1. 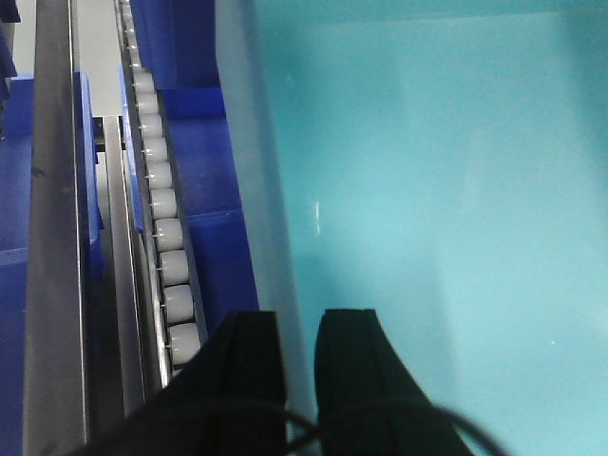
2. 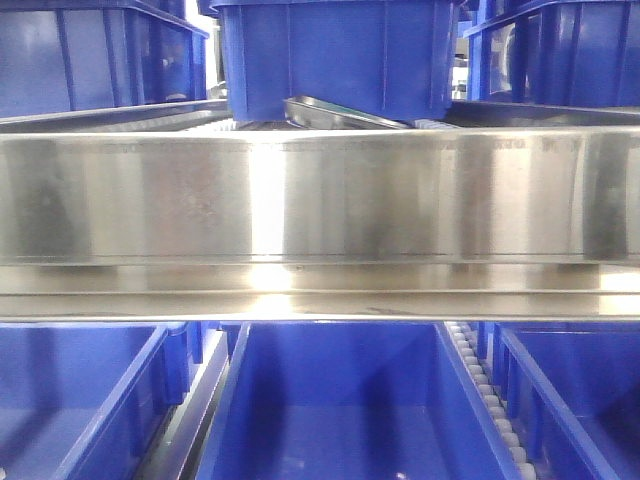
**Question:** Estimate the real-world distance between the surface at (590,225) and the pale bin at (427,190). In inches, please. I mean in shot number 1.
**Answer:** ~3.0 inches

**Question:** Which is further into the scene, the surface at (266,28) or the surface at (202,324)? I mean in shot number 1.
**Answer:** Farther: the surface at (202,324)

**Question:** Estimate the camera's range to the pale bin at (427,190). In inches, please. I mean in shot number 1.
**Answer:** Roughly 8.3 inches.

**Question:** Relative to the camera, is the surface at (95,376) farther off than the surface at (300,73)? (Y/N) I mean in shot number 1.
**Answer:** Y

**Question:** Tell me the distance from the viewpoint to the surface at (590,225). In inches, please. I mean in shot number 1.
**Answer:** It's roughly 8.5 inches from the lens.

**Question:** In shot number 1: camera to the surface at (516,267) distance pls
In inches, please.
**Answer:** The surface at (516,267) sits about 8.2 inches away.

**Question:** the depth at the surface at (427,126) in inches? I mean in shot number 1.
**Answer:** About 8.3 inches from the camera.

